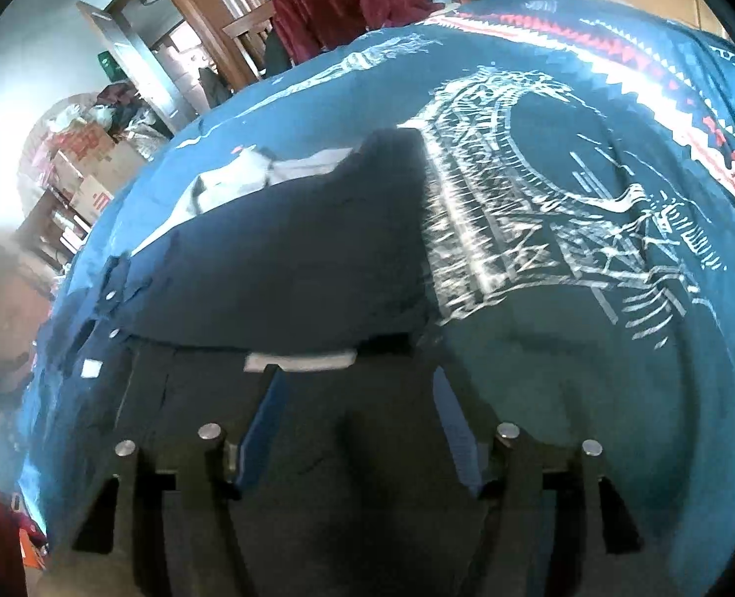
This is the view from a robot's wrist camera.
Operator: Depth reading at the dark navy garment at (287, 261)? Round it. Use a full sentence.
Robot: The dark navy garment at (287, 261) is at a depth of 22 centimetres.
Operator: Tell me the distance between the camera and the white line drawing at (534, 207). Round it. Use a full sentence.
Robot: The white line drawing at (534, 207) lies at roughly 15 centimetres from the camera.
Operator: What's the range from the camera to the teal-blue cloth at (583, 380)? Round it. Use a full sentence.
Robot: Along the camera's viewing axis, the teal-blue cloth at (583, 380) is 10 centimetres out.
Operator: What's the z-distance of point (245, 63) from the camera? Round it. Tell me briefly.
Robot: The camera is separated from point (245, 63) by 134 centimetres.
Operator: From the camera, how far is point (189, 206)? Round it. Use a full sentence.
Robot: Relative to the camera, point (189, 206) sits at a depth of 36 centimetres.
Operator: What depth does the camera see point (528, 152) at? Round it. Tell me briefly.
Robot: The depth of point (528, 152) is 17 centimetres.
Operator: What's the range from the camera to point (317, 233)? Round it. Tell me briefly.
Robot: The camera sees point (317, 233) at a depth of 22 centimetres.
